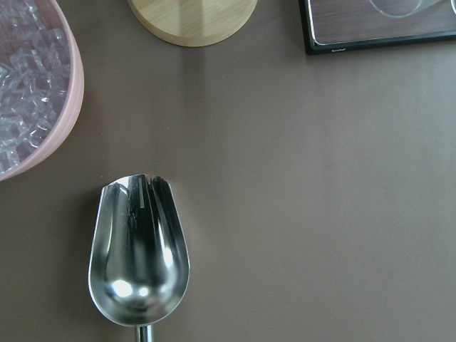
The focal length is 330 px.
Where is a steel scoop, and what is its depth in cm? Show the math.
Location: (140, 265)
Opposite edges: (131, 326), (152, 177)
Size in the image = sqrt((152 - 131)^2 + (326 - 177)^2) = 150 px
Real size ≈ 14.5 cm
Depth = focal length * real size / size in the image = 330 * 14.5 / 150 = 31.9 cm
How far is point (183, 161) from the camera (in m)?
0.36
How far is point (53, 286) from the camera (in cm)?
35.0
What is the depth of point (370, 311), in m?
0.36
